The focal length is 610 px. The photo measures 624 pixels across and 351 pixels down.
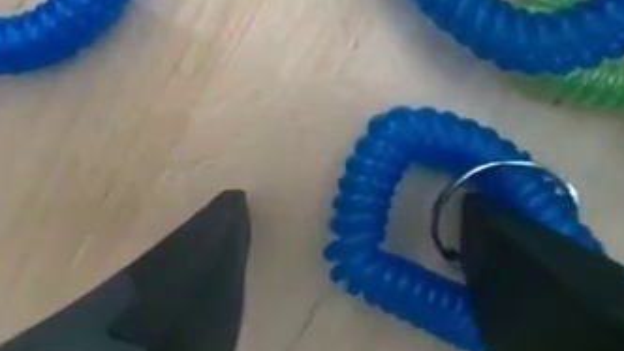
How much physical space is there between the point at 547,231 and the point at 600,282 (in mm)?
16

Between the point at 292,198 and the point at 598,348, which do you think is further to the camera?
the point at 292,198

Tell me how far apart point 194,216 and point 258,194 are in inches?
0.46

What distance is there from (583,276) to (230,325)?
0.049m

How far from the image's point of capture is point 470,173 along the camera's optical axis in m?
0.099

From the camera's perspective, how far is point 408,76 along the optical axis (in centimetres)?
9.8

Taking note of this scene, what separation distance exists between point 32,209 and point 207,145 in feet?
0.097

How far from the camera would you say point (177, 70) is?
9.5 cm

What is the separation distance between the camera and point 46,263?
0.318 feet

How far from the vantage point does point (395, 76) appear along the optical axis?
9.8cm

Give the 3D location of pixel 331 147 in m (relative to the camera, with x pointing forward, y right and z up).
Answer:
(0.098, 0.003, 0.005)

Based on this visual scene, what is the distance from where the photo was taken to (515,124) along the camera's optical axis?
100mm

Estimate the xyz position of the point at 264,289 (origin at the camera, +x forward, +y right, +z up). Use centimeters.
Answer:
(10.0, -0.8, -1.8)

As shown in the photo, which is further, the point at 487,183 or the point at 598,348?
the point at 487,183

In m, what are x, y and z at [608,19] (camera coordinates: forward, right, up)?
(0.085, 0.041, 0.022)

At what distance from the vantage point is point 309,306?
0.101 m

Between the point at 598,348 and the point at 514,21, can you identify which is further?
the point at 514,21

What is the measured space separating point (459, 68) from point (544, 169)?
0.069 feet

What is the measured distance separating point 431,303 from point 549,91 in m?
0.039

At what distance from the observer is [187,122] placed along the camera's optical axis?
3.79 inches

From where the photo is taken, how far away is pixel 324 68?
9.7cm
